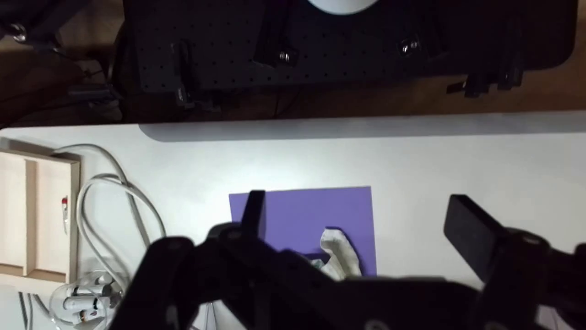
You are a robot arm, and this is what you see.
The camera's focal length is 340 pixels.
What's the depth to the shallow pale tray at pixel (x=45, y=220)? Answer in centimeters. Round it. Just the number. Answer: 66
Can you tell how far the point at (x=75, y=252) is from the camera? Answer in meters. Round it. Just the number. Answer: 0.67
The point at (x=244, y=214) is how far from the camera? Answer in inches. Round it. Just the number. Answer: 5
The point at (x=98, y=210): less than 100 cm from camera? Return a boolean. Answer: True
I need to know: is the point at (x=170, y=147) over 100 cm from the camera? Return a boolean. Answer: False
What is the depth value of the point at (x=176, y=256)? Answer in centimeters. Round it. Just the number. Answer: 10
